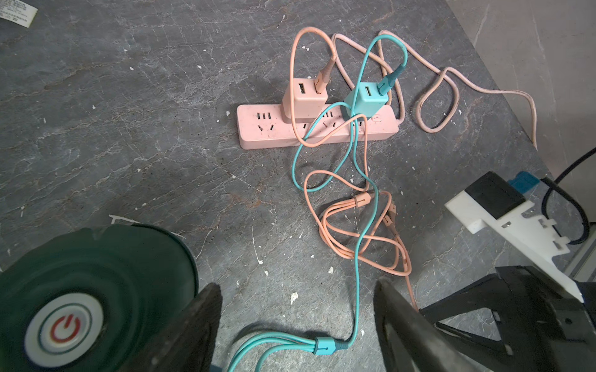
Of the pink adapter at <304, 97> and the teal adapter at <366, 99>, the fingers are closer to the pink adapter.
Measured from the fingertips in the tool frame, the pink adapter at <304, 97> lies 0.01 m right, 0.06 m up and 0.16 m forward.
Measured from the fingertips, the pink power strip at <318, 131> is 0.20 m away.
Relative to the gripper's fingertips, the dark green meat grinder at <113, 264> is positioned 0.09 m left, 0.01 m up and 0.01 m forward.
